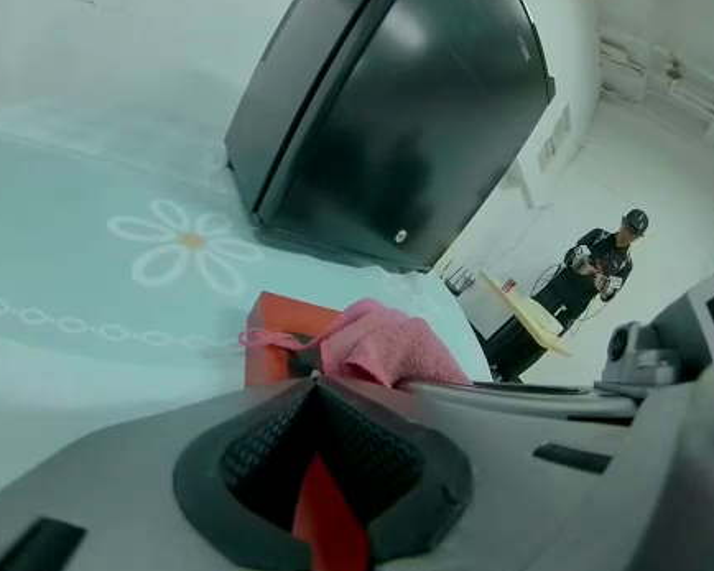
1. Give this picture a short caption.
Gripper view over a flower-patterned tabletop
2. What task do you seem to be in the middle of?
Handling a pink cloth
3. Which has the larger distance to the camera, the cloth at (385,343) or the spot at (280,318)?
spot at (280,318)
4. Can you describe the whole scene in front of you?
The view is tilted, with a gripper along the bottom and a pink cloth beside a red-orange object on a pale surface decorated with a white flower. A dark, fridge-like appliance stands behind them. In the background to the right, a person in dark clothes and a cap stands near a light-coloured board in a white room.
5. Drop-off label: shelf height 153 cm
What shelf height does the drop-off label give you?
153 cm
